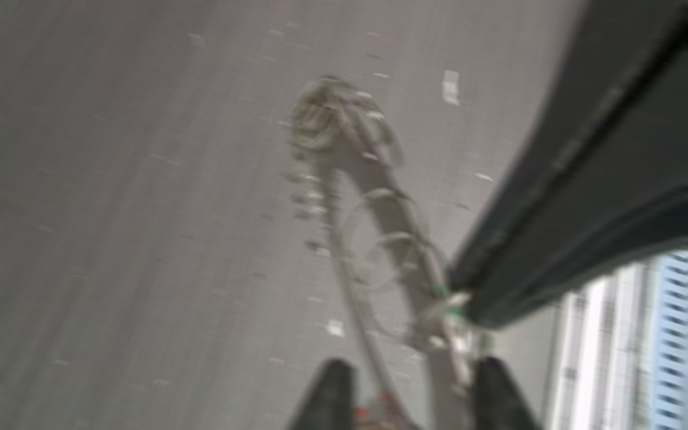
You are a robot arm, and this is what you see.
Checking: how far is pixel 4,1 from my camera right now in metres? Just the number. 0.450
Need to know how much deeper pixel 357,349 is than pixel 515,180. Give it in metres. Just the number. 0.348
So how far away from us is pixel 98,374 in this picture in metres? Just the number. 0.417
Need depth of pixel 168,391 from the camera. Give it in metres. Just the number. 0.418
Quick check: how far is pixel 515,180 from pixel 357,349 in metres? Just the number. 0.363
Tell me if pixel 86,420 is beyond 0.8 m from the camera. Nope
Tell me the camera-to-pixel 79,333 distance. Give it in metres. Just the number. 0.419
